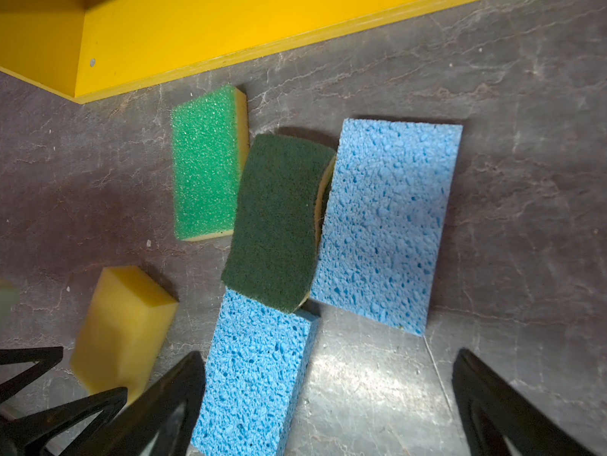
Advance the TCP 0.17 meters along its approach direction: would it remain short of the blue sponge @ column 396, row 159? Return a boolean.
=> False
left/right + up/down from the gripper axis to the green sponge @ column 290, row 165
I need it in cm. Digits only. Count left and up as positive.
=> [2.2, 4.0]
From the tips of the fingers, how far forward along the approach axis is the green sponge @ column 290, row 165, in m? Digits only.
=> 0.115
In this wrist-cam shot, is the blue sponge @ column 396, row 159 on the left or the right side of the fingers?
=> right
